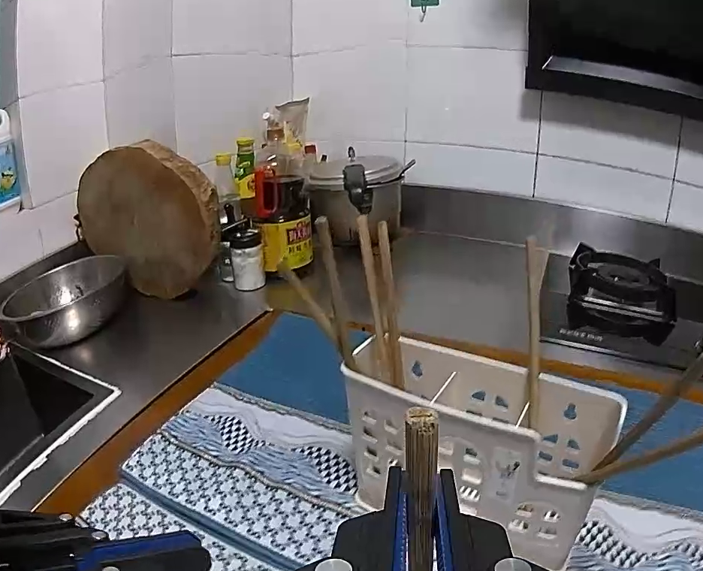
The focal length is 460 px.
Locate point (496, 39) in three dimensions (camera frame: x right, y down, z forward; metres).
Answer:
(0.308, -0.586, 0.930)

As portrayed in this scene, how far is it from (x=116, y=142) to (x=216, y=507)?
0.919 m

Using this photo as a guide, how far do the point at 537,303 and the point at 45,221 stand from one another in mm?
1013

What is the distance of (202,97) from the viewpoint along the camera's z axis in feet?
3.015

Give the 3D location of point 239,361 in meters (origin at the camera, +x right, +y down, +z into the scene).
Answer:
(-0.151, 0.097, 0.604)

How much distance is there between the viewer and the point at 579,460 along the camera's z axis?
0.290 m

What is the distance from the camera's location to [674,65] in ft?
2.328

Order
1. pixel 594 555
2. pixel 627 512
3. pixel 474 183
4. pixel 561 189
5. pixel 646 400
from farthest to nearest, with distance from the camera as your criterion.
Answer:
1. pixel 474 183
2. pixel 561 189
3. pixel 646 400
4. pixel 627 512
5. pixel 594 555

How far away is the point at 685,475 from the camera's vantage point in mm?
342

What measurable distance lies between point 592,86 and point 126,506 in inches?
41.96

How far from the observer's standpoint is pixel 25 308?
77.6 cm

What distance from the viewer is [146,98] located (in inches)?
34.61

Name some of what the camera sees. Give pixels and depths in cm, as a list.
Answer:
- patterned mat (236, 479): 40.0 cm
- white holder (476, 449): 26.9 cm

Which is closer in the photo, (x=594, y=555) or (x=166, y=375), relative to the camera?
(x=594, y=555)

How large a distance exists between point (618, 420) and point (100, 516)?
1.519 feet

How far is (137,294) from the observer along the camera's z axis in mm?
901

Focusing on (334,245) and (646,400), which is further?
(334,245)

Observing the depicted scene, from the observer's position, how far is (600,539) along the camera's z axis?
298mm
